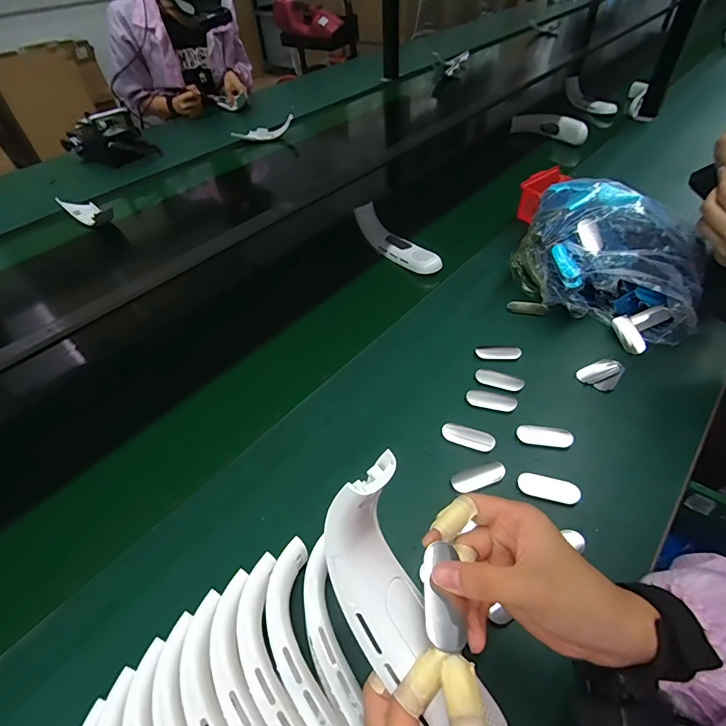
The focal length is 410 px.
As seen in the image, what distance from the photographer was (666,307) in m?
0.565

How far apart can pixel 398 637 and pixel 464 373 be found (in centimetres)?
35.7

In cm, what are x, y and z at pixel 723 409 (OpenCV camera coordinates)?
(56.5, 7.3, 65.1)

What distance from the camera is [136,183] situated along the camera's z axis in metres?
1.114

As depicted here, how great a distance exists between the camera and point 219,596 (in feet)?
1.124

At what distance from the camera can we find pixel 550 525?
10.34 inches

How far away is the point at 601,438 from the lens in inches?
18.11

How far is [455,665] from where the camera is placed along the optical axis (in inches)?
8.73

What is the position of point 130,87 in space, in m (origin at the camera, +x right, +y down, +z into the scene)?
(-0.735, -0.871, 1.312)

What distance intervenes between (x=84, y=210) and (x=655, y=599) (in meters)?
1.122

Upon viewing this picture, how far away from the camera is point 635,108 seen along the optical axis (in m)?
1.073

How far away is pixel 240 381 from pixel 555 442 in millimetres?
538

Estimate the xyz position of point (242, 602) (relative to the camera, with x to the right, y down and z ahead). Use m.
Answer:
(-0.097, 0.194, 0.335)

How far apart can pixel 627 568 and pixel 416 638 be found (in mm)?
250

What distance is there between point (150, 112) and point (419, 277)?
123.2cm

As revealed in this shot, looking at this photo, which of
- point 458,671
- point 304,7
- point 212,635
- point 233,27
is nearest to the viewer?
point 458,671

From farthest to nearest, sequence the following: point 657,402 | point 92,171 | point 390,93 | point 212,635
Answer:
point 390,93
point 92,171
point 657,402
point 212,635

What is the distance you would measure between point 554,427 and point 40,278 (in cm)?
180.6

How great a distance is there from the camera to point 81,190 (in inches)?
41.33

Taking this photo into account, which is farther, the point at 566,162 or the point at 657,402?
the point at 566,162

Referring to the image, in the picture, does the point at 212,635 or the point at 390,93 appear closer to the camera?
the point at 212,635

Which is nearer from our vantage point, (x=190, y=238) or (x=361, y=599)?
(x=361, y=599)

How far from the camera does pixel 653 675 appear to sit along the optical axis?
24.2 cm
